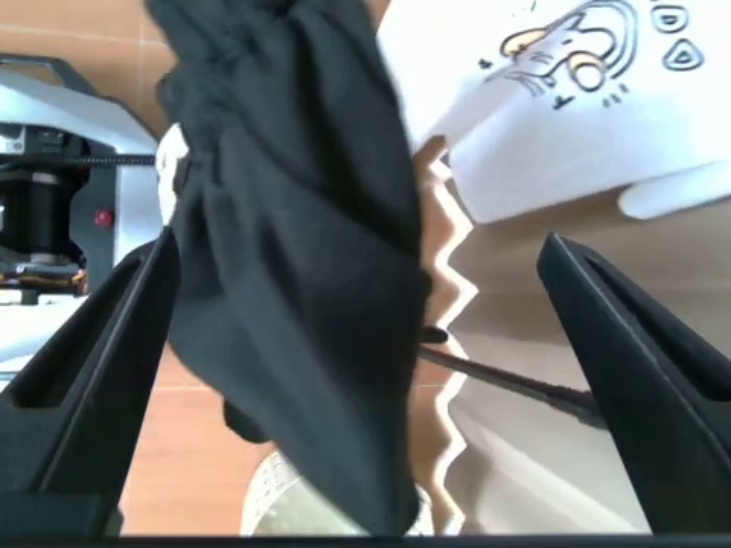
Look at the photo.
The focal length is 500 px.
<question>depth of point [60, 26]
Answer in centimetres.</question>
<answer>101.0 centimetres</answer>
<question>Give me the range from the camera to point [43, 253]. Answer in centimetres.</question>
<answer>82.7 centimetres</answer>
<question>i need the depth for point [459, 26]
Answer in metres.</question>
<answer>0.580 metres</answer>
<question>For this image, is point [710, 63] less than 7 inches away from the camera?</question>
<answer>nope</answer>
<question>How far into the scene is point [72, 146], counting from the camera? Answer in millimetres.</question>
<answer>814 millimetres</answer>
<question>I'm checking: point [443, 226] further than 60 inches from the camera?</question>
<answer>nope</answer>
